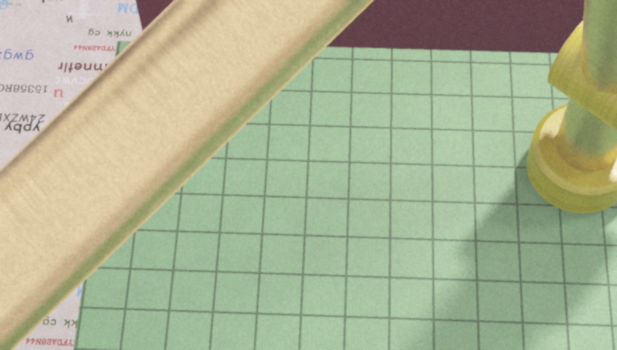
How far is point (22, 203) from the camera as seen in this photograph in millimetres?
352

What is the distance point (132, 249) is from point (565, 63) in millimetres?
313

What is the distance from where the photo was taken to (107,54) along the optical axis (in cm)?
175.7

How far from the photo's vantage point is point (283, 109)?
0.869 m

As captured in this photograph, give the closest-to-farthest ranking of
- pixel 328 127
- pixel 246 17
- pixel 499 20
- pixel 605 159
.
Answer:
pixel 246 17
pixel 605 159
pixel 328 127
pixel 499 20

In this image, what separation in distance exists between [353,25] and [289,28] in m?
0.701

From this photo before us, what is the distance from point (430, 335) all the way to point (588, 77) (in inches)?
7.80

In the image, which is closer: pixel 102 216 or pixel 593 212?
pixel 102 216

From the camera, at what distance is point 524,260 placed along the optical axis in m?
0.809

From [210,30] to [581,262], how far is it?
0.514 metres

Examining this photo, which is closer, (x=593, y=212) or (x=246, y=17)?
(x=246, y=17)

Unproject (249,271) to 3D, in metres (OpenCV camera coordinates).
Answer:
(-0.039, 0.065, 0.808)

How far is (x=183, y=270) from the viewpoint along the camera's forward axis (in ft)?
2.653

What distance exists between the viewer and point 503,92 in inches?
34.39

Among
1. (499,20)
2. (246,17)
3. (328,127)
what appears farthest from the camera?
(499,20)

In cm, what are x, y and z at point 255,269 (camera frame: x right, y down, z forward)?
(-3.5, 6.3, 80.8)

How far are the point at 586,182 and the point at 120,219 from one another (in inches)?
19.70

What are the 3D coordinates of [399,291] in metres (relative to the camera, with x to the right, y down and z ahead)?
(0.060, 0.077, 0.800)

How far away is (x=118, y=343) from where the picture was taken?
784 millimetres

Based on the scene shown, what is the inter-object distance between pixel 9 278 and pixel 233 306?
44.9 centimetres

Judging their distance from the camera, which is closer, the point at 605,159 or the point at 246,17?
the point at 246,17

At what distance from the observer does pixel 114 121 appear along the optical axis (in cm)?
35.1

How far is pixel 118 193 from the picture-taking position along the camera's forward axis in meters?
0.354
